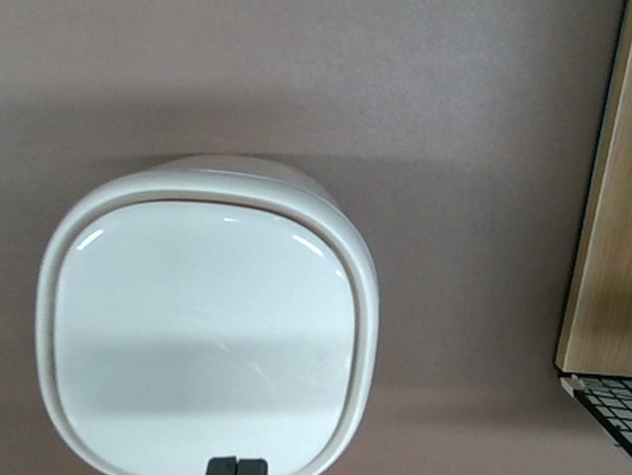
The camera is separated from point [585, 321] by 35 cm.
Measured from the camera, the lid at [208, 330] is 22 cm away.
From where the picture was taken, point [262, 351] is about 22 cm away.
The distance from the camera to point [544, 161] is 35 cm.
